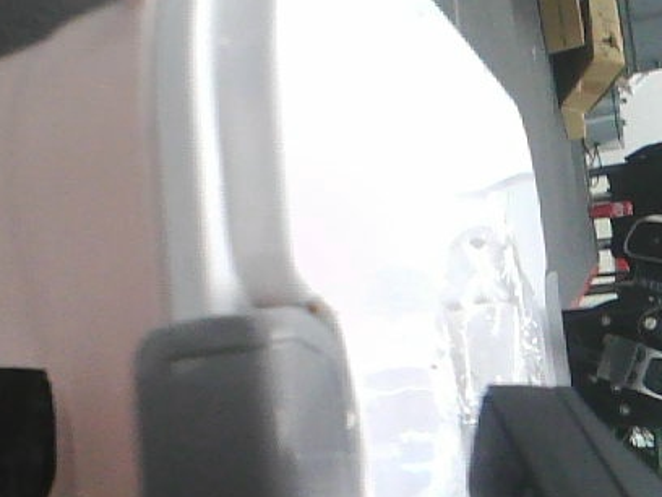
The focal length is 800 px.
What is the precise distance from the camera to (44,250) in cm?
13.8

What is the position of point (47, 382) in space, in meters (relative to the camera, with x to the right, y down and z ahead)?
(-0.040, 0.019, 0.110)

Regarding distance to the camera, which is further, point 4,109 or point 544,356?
point 544,356

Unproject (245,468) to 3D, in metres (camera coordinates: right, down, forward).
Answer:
(-0.010, 0.025, 0.090)

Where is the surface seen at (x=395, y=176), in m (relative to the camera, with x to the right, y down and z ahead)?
(0.013, -0.015, 0.167)

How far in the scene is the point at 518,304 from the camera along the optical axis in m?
0.255

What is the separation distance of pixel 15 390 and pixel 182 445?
0.087 feet

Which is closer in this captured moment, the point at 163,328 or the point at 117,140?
the point at 163,328

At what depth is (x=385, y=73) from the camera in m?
0.169

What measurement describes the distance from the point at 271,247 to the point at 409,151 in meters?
0.071

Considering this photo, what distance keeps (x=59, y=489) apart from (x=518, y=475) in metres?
0.068

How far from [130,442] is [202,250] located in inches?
1.32

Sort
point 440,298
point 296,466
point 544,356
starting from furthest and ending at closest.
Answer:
point 544,356
point 440,298
point 296,466

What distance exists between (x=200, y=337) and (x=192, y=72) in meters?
0.043

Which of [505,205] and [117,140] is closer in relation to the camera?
[117,140]

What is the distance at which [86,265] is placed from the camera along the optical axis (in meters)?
0.130

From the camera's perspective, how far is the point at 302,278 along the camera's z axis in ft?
0.378

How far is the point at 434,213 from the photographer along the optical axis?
7.60 inches

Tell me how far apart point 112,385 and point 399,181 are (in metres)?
0.077

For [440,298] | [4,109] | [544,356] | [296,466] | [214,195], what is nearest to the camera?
[296,466]

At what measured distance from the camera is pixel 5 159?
146 mm

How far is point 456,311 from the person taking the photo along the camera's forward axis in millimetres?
201

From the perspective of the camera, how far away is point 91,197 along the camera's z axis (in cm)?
13.0
